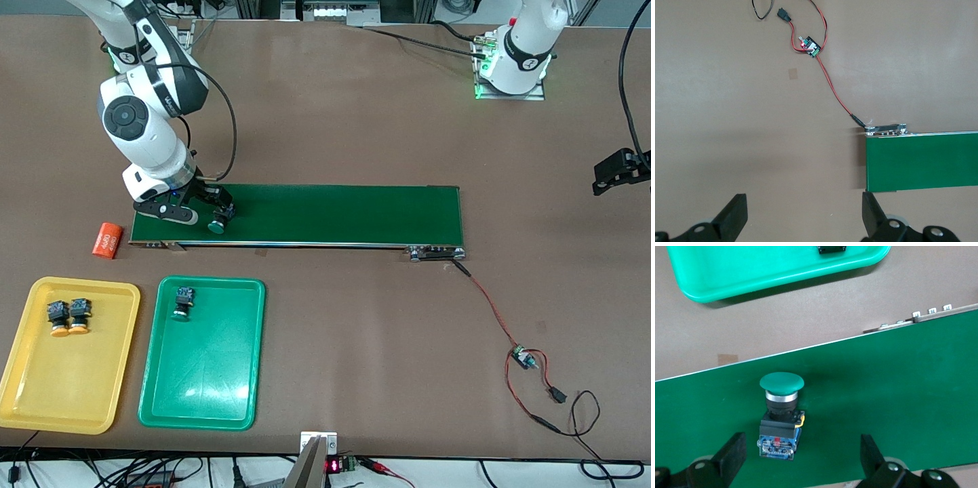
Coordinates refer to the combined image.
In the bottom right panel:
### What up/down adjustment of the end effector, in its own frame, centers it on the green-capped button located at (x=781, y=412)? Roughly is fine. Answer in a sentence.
That's 2 cm up, gripper frame.

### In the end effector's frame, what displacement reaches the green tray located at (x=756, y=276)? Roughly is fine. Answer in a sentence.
7 cm left, 16 cm up and 10 cm forward to get there.

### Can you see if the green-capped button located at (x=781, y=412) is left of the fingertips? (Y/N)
Y

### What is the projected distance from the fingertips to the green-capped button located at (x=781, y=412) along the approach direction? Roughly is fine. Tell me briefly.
Something like 1 cm.

